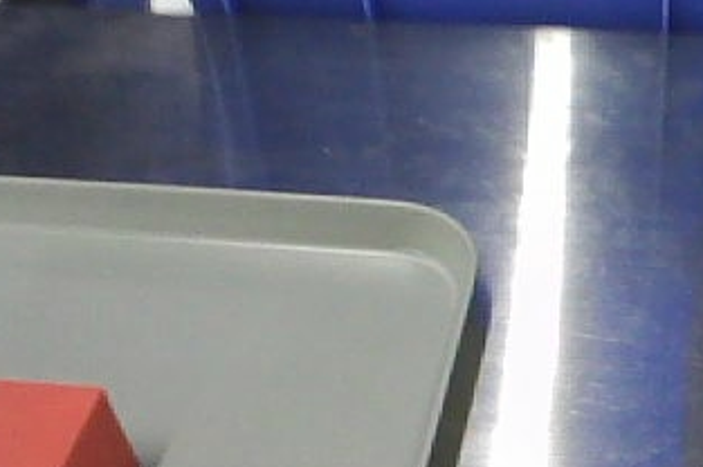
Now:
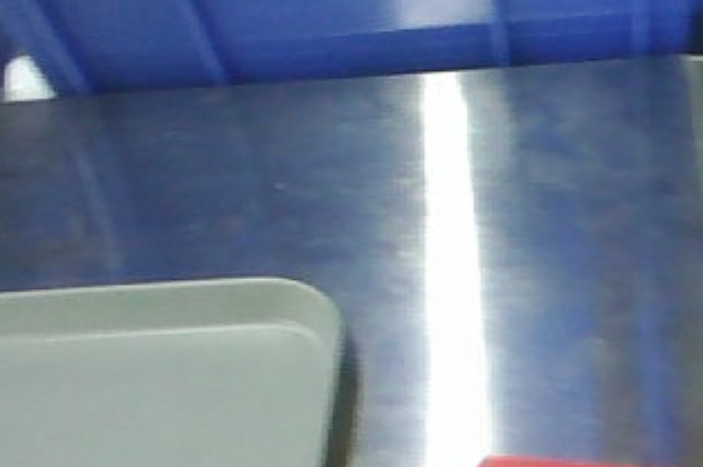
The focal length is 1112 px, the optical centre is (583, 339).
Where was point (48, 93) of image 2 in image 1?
[192, 10]
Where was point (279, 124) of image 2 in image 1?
[426, 63]
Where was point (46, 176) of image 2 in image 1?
[182, 86]
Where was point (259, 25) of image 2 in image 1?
out of view
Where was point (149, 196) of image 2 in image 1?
[284, 117]
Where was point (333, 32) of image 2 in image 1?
out of view
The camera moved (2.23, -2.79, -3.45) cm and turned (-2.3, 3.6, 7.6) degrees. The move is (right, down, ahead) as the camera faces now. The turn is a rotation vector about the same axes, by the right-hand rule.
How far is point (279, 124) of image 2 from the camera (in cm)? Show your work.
In image 1: (426, 63)
Lens distortion: small
Without the rotation = (426, 63) rotated by (2.3, -3.6, -7.6) degrees = (313, 40)
Shift in y = 40 - 124 = -84 px
Pixels from centre = 40 - 339 = -299 px
Depth = (focal length * move down - pixels from centre * move ahead) / shift = (1112 * (-2.79) - (-299) * (-3.45)) / (-84) = (-3102.48 - 1031.55) / (-84) = -4134.03 / (-84) = 49.2 cm
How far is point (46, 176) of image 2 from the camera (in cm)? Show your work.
In image 1: (182, 86)
Lens distortion: small
Without the rotation = (182, 86) rotated by (2.3, -3.6, -7.6) degrees = (63, 94)
Shift in y = 94 - 176 = -82 px
Pixels from centre = 94 - 339 = -245 px
Depth = (focal length * move down - pixels from centre * move ahead) / shift = (1112 * (-2.79) - (-245) * (-3.45)) / (-82) = (-3102.48 - 845.25) / (-82) = -3947.73 / (-82) = 48.1 cm
